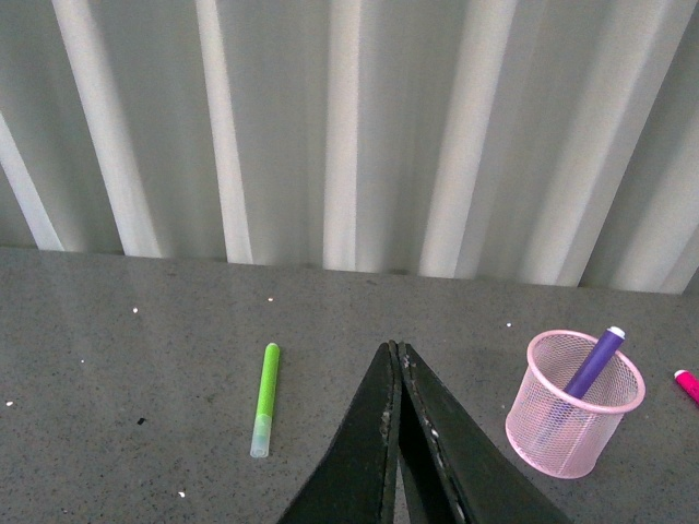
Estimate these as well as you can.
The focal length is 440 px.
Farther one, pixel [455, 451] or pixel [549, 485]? Pixel [549, 485]
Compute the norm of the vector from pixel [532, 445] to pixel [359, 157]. 14.4 inches
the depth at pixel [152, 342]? 19.6 inches
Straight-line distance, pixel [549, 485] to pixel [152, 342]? 16.9 inches
